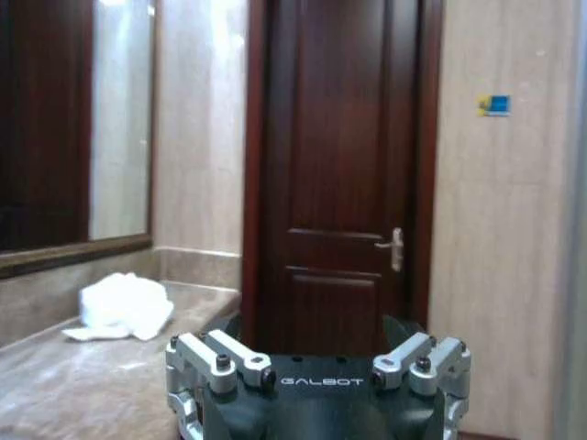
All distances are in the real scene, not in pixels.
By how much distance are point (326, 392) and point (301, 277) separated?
133.2 cm

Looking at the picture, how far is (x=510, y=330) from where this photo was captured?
4.116 feet

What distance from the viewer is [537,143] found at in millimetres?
1230

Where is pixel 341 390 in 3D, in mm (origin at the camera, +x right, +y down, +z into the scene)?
(19, 54, 126)

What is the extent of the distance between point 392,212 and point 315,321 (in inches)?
20.96

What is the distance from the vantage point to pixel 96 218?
1.42 metres

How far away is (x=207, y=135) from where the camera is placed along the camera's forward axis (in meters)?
1.39

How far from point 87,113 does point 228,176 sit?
0.72m

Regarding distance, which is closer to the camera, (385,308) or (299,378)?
(299,378)

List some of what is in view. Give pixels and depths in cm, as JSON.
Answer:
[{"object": "crumpled white towel", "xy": [124, 307], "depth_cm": 87.3}]

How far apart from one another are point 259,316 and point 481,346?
0.98 m

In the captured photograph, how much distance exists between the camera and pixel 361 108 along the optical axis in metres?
1.40

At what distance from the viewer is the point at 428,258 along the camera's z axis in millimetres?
1266

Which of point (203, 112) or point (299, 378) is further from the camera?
point (203, 112)

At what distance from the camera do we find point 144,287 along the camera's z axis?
39.25 inches

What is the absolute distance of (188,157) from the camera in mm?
1395

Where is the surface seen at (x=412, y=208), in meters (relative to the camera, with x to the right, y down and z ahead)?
(0.519, -0.045, 1.339)

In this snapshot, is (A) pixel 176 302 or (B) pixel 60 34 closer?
(A) pixel 176 302
